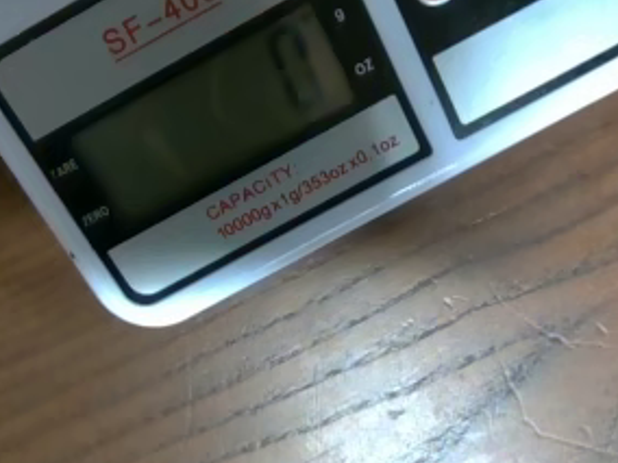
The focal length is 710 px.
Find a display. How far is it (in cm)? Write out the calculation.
Pixel: (183, 138)
Edges: (101, 184), (334, 53)
Size in the image = √((334 − 101)² + (184 − 53)²) = 267 px
Physical size ≈ 5.1 cm
Depth = focal length × physical size / size in the image = 710 × 5.1 / 267 = 13.6 cm
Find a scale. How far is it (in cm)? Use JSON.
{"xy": [238, 61], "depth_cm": 13.2}
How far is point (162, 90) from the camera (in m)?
0.132
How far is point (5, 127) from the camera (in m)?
0.132
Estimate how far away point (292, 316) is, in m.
0.164
